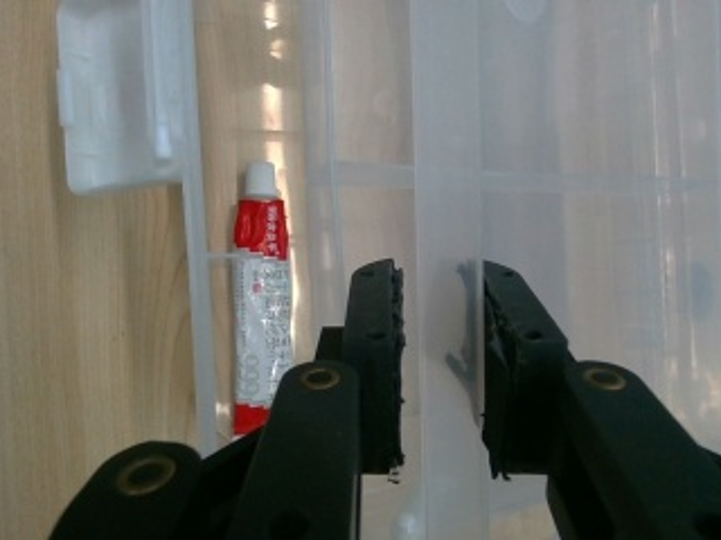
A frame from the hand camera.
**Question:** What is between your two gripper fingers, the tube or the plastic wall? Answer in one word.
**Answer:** Wall

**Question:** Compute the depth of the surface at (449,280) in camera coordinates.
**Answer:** 9.9 cm

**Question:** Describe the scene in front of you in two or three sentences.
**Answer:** Your two black gripper fingers are on either side of a clear plastic wall that belongs to a translucent container with dividers. To the left of the fingers, a red and white tube with a white cap lies on a light wood-grain surface, seen beside or through the clear plastic. A translucent plastic flap sticks out at the upper left.

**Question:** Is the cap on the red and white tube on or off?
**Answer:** It is on

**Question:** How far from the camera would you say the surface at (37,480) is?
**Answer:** 21.6 cm

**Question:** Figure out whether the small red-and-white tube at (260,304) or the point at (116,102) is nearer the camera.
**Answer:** the point at (116,102)

